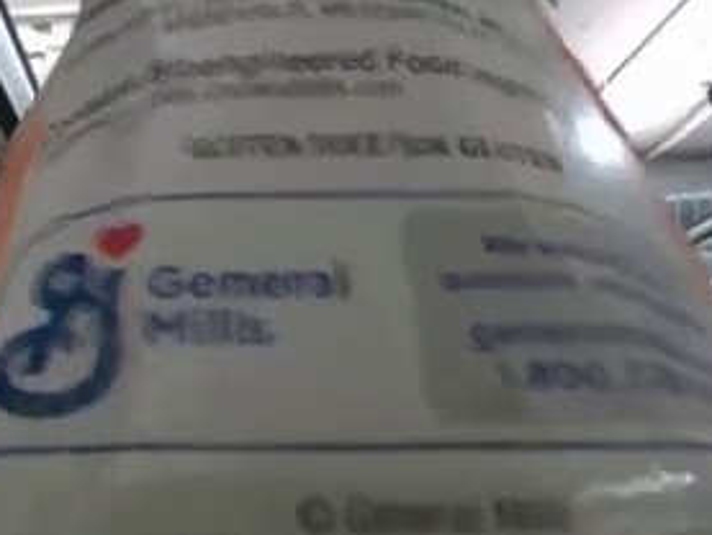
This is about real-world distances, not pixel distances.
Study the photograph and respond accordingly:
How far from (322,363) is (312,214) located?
0.01 meters

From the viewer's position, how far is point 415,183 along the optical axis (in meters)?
0.07

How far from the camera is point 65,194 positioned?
0.07m

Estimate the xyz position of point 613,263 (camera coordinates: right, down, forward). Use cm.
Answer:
(2.0, -0.1, 7.1)

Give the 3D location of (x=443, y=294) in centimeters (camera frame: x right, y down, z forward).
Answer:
(0.6, 0.2, 6.4)

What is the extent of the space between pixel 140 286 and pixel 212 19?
3.2 centimetres

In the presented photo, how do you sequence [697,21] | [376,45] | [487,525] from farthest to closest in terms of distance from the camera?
[697,21] > [376,45] > [487,525]

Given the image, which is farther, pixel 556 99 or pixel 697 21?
pixel 697 21

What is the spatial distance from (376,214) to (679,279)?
0.087 feet

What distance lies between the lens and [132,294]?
0.06 m

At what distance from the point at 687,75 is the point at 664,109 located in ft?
1.02

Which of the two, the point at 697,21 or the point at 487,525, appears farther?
the point at 697,21

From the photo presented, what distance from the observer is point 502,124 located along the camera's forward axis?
0.08 meters

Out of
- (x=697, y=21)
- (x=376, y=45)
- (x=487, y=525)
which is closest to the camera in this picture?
(x=487, y=525)

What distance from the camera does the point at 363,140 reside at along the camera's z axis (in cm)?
7.1

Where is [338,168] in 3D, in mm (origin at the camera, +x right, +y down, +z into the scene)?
(-2, -8, 69)

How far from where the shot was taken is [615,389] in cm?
6.3

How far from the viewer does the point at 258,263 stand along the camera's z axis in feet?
0.20

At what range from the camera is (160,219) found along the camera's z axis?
0.06 m

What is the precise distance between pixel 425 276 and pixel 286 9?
0.03 meters

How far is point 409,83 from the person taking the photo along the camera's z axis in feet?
0.25

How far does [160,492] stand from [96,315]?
0.01 metres
